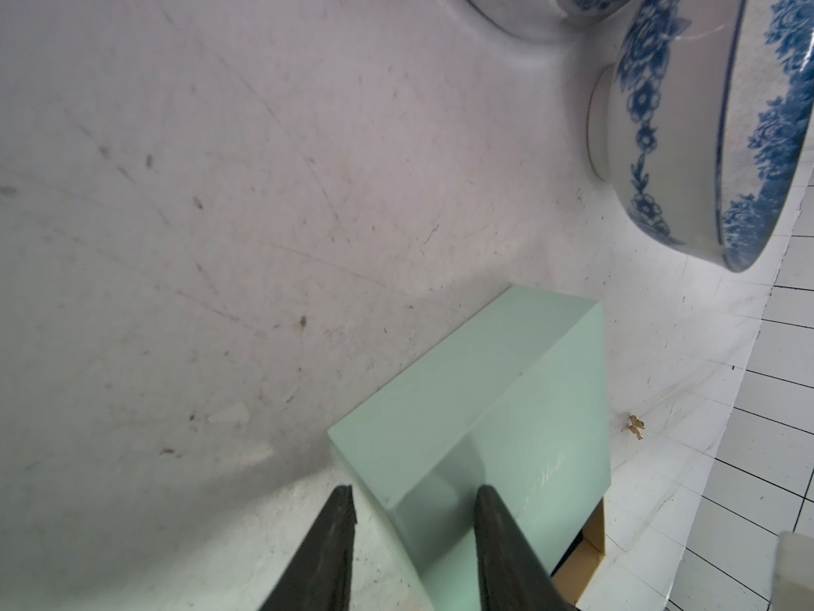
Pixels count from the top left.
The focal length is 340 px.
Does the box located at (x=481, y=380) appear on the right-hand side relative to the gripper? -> yes
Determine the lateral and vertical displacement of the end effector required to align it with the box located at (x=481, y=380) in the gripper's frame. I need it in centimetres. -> To center the box located at (x=481, y=380) on the tool axis, the gripper moves 2.4 cm to the right and 2.6 cm up.
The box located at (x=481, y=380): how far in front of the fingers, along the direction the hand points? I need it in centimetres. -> About 1.6 cm.
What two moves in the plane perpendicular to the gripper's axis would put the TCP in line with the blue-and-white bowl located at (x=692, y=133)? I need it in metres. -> The gripper should go 0.085 m to the right and 0.085 m up.
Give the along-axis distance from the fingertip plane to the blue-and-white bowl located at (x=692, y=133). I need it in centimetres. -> Around 4.6 cm to go.
